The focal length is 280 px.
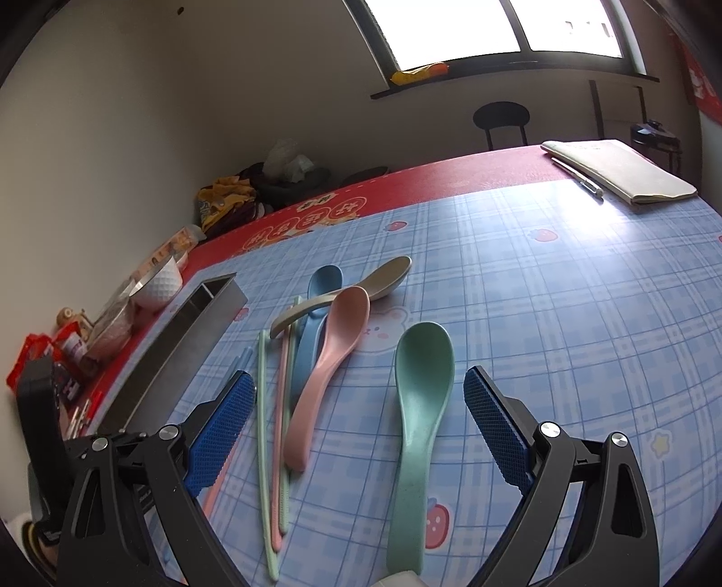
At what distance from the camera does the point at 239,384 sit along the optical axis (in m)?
0.098

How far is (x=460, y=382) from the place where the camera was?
154 millimetres

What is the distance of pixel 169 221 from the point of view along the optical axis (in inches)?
35.32

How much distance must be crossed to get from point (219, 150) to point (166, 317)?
1.086 meters

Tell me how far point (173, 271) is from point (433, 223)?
1.790 ft

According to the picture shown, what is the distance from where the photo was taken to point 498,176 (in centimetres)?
34.6

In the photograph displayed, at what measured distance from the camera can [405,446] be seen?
4.74 inches

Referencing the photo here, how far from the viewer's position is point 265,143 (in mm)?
1218

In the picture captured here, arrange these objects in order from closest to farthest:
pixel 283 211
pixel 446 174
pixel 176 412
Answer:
1. pixel 176 412
2. pixel 446 174
3. pixel 283 211

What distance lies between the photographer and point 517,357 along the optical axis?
0.148m

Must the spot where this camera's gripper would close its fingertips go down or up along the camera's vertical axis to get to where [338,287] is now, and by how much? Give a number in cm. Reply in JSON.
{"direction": "up", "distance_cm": 4.9}

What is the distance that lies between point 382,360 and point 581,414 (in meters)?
0.136

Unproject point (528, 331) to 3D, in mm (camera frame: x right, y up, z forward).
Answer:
(113, -20, 157)

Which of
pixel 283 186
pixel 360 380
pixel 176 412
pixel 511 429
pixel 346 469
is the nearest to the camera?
pixel 511 429

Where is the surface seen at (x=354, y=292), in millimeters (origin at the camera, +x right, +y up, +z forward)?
(-1, 6, 228)

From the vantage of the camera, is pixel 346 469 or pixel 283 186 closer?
pixel 346 469

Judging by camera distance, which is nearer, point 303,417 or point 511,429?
point 511,429

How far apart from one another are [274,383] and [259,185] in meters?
1.048

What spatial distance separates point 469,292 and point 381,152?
1.144 m

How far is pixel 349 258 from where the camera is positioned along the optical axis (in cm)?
32.1

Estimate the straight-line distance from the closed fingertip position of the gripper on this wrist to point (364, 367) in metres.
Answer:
0.065

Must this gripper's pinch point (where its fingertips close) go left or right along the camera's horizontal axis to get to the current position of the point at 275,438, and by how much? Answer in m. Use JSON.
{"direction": "left", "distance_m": 0.055}

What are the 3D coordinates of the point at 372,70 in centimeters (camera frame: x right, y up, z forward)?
(7.3, 98.1, 89.2)

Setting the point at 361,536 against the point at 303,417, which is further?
the point at 303,417

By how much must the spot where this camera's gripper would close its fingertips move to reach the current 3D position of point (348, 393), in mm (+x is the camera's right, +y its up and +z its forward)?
(-6, -27, 52)

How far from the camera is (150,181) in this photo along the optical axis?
808 millimetres

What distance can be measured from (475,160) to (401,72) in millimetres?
838
